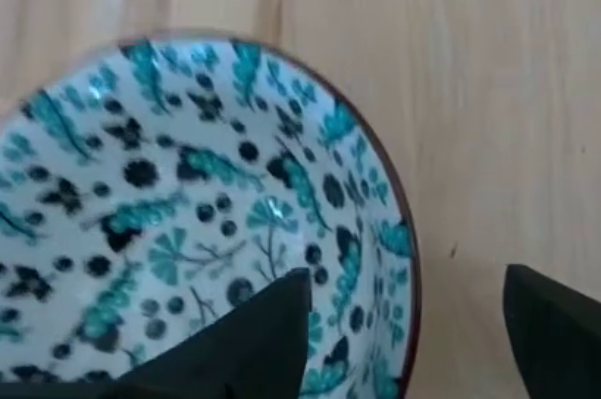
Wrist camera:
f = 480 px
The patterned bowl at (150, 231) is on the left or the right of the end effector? left
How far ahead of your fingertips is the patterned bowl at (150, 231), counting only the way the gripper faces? The patterned bowl at (150, 231): 37 millimetres.
